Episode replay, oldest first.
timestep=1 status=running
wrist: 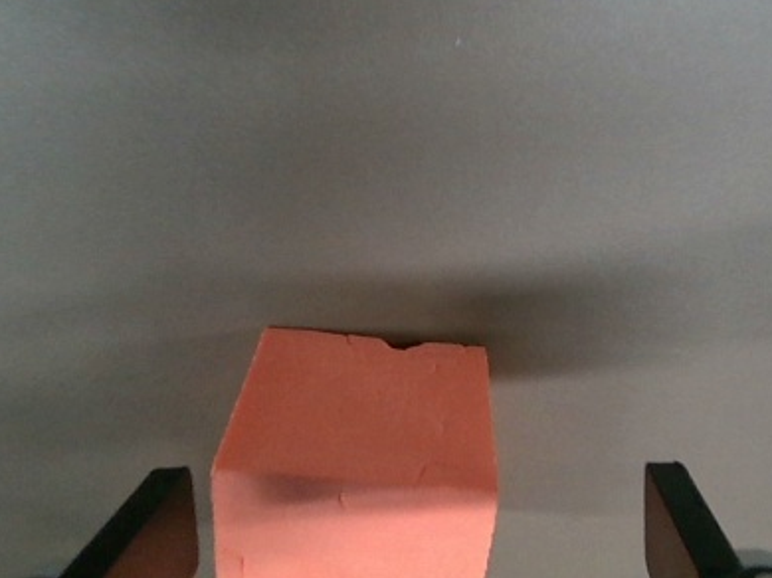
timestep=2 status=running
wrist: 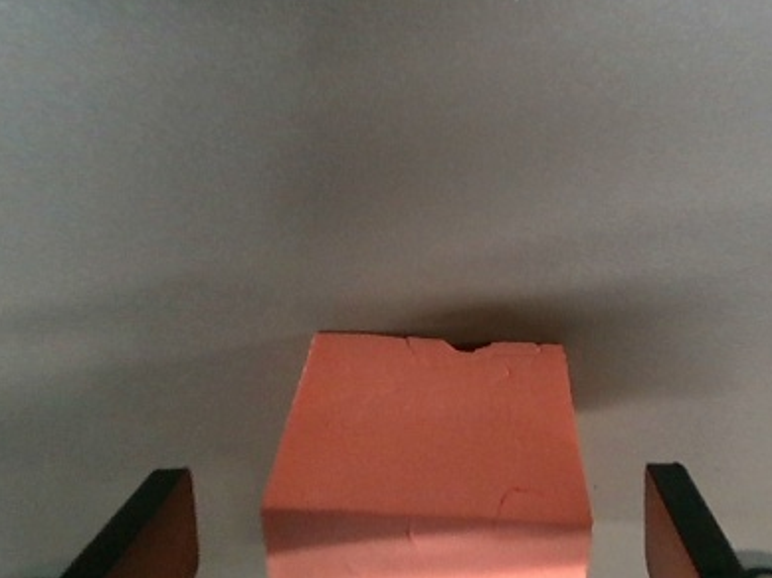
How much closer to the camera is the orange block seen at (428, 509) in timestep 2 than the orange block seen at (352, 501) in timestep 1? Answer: 0.027 metres.
